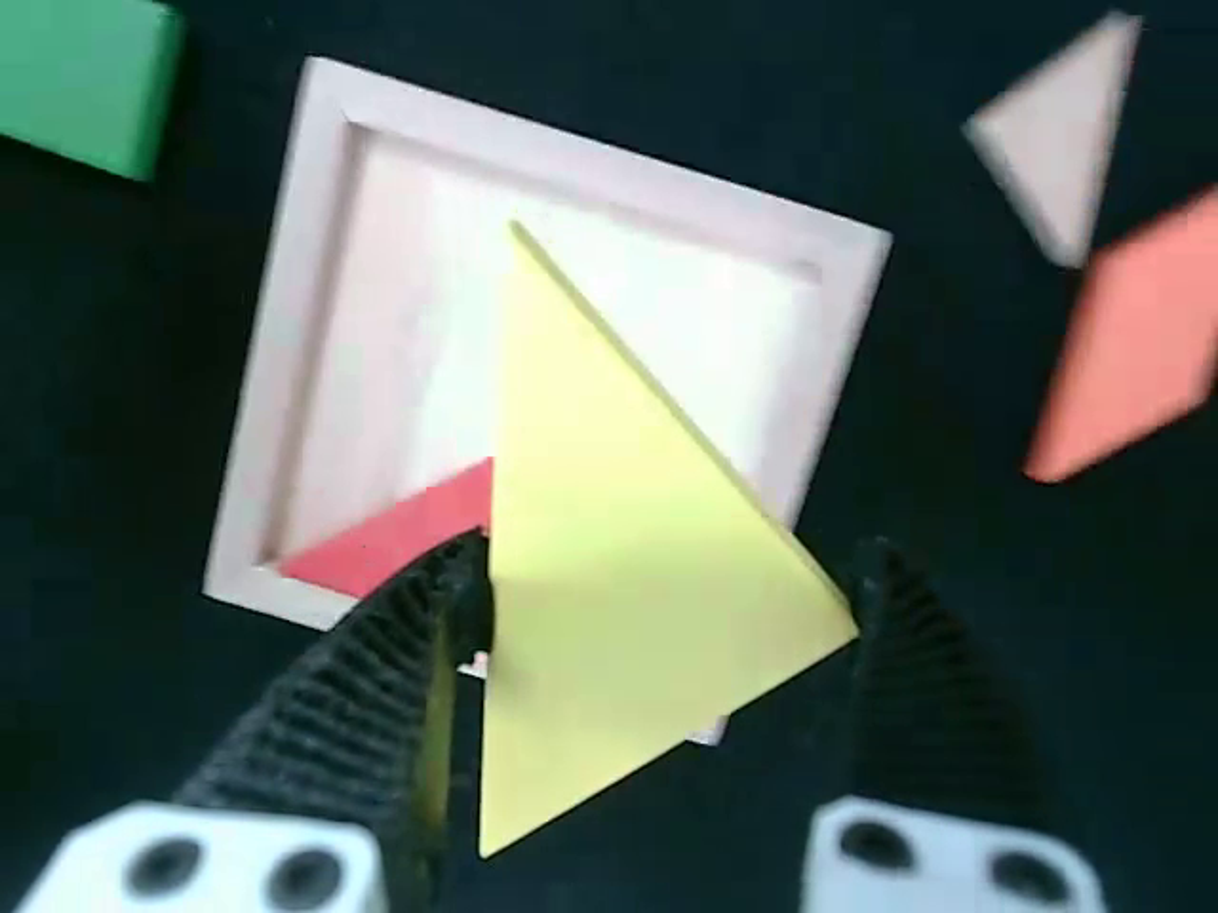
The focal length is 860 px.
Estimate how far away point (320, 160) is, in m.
0.187
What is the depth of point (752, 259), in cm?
18.8
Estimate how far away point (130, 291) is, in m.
0.194
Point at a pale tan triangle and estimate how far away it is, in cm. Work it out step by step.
Location: (1057, 124)
Edges: (974, 113), (1113, 145)
Apparent size = sqrt((1113 - 974)^2 + (145 - 113)^2) = 143 px
True size ≈ 3.1 cm
Distance = focal length * true size / apparent size = 860 * 3.1 / 143 = 18.6 cm
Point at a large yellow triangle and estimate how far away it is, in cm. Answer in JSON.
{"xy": [609, 630], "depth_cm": 11.9}
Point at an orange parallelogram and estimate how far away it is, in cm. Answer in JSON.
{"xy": [1133, 350], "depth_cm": 18.4}
